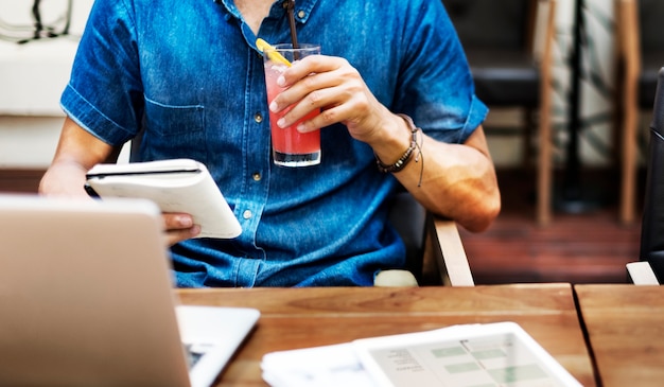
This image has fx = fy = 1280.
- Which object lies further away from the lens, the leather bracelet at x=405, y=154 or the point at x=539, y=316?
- the leather bracelet at x=405, y=154
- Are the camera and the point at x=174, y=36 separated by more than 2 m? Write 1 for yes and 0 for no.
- 0
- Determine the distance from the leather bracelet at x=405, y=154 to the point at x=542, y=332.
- 0.35 m
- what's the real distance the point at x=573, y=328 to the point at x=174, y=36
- 0.63 m
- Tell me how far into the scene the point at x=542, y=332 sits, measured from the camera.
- 1.24 m
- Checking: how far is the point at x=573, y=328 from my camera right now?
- 1.25 m
